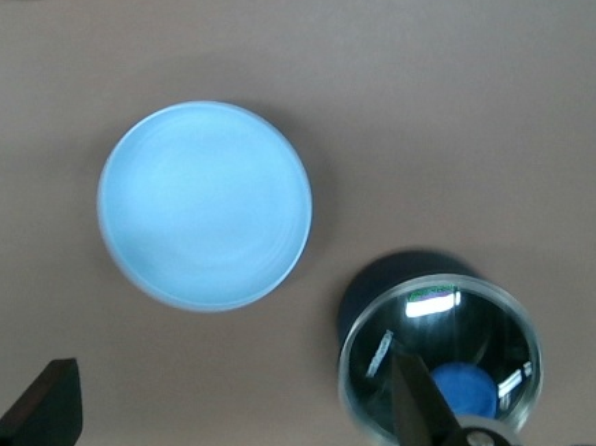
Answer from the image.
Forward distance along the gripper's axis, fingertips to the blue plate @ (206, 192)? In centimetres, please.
I'd say 35 centimetres.

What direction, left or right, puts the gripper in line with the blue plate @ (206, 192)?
Confirmed: left.

